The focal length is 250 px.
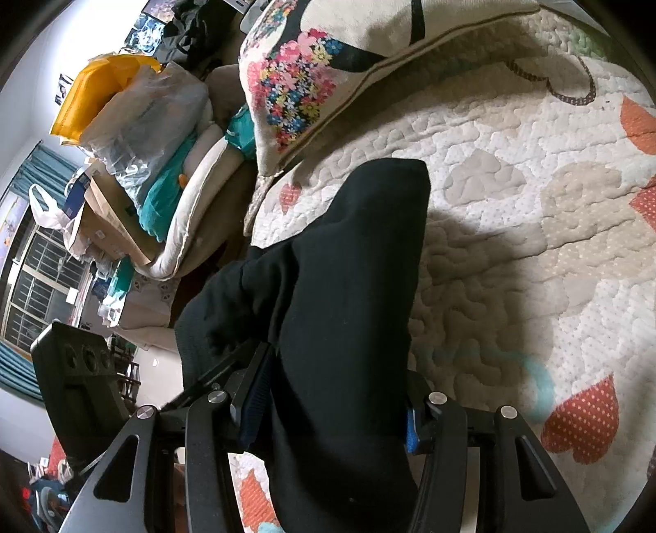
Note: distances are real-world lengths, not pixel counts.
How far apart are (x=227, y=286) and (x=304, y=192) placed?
19.1 cm

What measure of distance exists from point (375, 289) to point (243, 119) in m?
0.44

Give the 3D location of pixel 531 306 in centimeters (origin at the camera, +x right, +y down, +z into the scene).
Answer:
(13.4, 1.5, 12.2)

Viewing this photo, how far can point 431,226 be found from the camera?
0.613 feet

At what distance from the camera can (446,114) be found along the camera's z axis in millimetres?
188

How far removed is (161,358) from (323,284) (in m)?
1.90

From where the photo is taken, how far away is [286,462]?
3.29 inches

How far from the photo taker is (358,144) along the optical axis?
248 millimetres

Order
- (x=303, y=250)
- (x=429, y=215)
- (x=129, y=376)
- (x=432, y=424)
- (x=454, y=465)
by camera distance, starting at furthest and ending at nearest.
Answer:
(x=129, y=376) → (x=429, y=215) → (x=303, y=250) → (x=432, y=424) → (x=454, y=465)

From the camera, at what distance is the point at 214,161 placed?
1.220 feet

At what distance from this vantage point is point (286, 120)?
0.782 ft

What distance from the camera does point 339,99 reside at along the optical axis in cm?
20.5

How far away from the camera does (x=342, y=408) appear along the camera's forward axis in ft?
0.29

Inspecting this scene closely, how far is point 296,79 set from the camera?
0.635 ft

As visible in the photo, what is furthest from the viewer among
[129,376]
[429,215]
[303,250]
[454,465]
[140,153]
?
[129,376]

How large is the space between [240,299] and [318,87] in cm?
21.3

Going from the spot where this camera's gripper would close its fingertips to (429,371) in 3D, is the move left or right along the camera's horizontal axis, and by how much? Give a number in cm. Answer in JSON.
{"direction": "right", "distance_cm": 7.1}

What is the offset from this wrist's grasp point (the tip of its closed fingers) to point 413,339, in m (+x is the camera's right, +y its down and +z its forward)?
(0.063, 0.005, 0.042)

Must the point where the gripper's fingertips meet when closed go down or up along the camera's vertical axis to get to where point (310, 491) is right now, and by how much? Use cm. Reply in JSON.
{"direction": "down", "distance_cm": 4.1}

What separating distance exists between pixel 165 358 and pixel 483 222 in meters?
1.84

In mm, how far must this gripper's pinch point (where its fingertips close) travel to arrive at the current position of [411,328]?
78

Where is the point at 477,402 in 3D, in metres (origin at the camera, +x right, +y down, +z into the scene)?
(0.098, 0.077, 0.128)

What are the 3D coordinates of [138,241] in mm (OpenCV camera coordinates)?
(-537, -119, 577)

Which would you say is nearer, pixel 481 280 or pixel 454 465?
pixel 454 465

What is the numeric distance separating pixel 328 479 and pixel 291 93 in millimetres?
302

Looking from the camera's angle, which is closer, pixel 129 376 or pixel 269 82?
pixel 269 82

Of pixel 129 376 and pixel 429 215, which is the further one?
pixel 129 376
